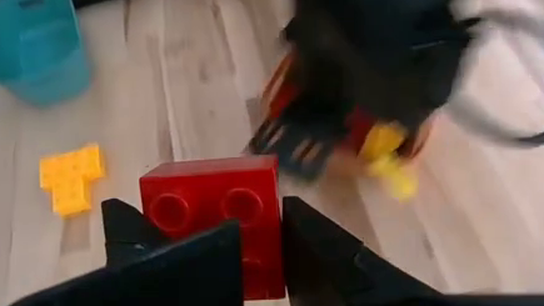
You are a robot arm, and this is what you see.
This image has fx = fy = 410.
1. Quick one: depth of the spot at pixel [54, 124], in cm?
About 46.1 centimeters from the camera.
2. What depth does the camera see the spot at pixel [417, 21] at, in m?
0.189 meters, roughly.
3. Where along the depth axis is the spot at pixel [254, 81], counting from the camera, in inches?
Roughly 18.7 inches from the viewpoint.
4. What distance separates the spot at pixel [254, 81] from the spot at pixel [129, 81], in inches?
My estimate is 6.1 inches.
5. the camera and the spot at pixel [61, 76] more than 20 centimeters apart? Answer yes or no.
Yes
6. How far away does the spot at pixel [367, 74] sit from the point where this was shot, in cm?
About 21.0 centimeters from the camera.
